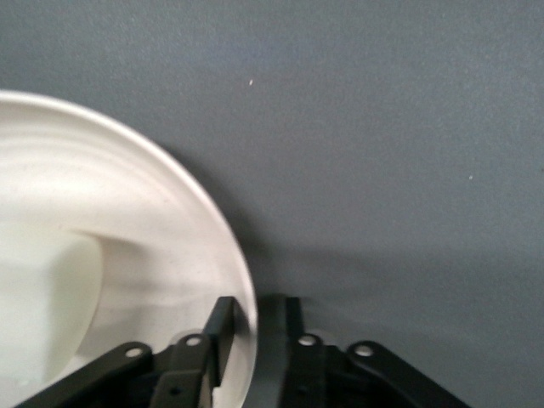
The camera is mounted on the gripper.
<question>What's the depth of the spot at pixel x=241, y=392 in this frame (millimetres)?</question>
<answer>Approx. 139 mm.</answer>
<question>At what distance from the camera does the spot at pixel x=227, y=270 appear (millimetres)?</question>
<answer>Approx. 143 mm.</answer>
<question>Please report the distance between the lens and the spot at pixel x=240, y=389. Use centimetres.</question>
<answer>Approx. 13.9 cm.</answer>
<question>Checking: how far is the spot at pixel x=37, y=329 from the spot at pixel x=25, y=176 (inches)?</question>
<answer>Approx. 2.5 in.</answer>
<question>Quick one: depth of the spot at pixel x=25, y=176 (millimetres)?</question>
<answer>Approx. 140 mm.</answer>
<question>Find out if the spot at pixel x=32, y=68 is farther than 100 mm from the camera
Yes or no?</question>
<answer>Yes.</answer>
